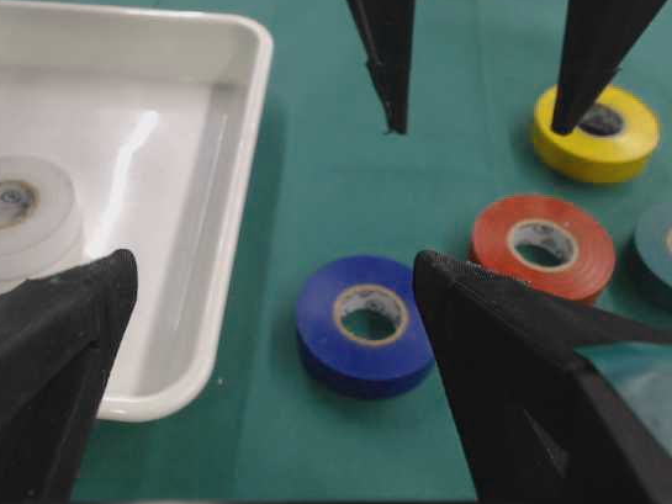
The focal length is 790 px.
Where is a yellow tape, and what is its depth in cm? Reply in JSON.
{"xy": [582, 155], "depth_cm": 46.5}
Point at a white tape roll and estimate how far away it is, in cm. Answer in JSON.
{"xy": [8, 219], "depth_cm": 43.0}
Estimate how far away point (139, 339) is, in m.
0.403
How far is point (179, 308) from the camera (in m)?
0.415
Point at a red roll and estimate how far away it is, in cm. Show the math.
Location: (577, 247)
Edge pixels: (479, 216), (613, 269)
Size in the image = √((613 − 479)² + (269 − 216)²) = 144 px
True size ≈ 7.4 cm
Distance = focal length × true size / size in the image = 790 × 7.4 / 144 = 40.6 cm
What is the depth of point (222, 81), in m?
0.531
